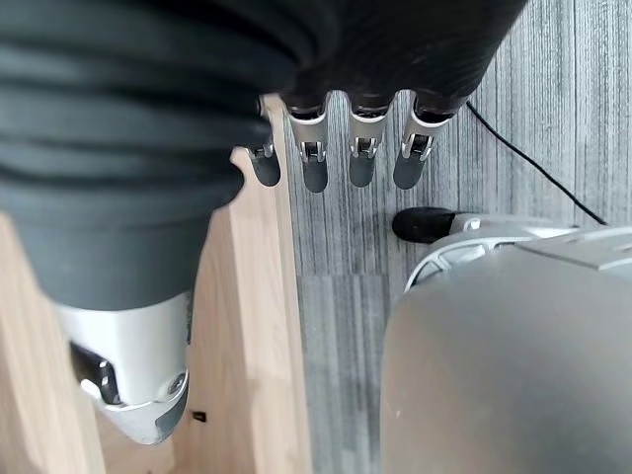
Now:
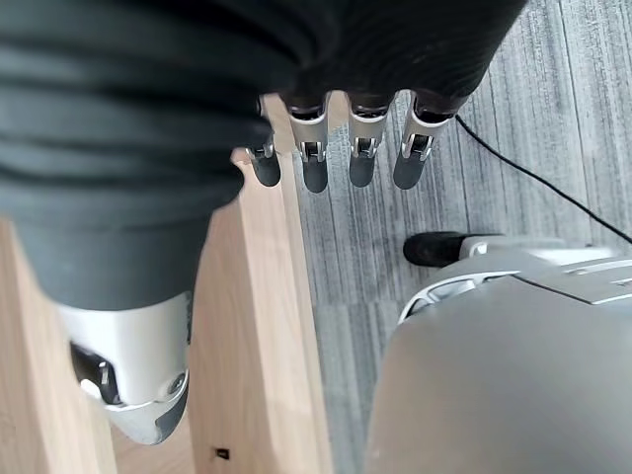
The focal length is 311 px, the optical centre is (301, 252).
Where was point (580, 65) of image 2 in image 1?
[585, 47]
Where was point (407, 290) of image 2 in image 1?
[393, 264]
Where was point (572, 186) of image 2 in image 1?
[562, 171]
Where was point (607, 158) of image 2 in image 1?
[599, 146]
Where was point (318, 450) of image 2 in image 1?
[295, 413]
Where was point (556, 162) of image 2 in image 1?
[550, 145]
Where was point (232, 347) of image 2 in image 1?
[213, 313]
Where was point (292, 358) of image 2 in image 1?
[274, 327]
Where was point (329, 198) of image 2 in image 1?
hidden
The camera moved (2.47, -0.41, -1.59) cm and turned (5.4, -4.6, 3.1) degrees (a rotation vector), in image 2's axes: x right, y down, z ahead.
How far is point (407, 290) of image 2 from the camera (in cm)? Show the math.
Same point in image 1: (393, 264)
Lens distortion: small
Without the rotation = (393, 264) rotated by (-5.4, 4.6, -3.1) degrees = (423, 288)
Shift in x = 423 - 407 = 16 px
Pixels from centre = 423 - 301 = 122 px
Depth = (focal length * move right - pixels from centre * move ahead) / shift = (311 * 2.47 - 122 * (-1.59)) / 16 = (768.17 - (-193.98)) / 16 = 962.15 / 16 = 60.1 cm
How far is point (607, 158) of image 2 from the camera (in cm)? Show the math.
Same point in image 1: (599, 146)
Lens distortion: small
Without the rotation = (599, 146) rotated by (-5.4, 4.6, -3.1) degrees = (634, 153)
Shift in x = 634 - 607 = 27 px
Pixels from centre = 634 - 301 = 333 px
Depth = (focal length * move right - pixels from centre * move ahead) / shift = (311 * 2.47 - 333 * (-1.59)) / 27 = (768.17 - (-529.47)) / 27 = 1297.64 / 27 = 48.1 cm
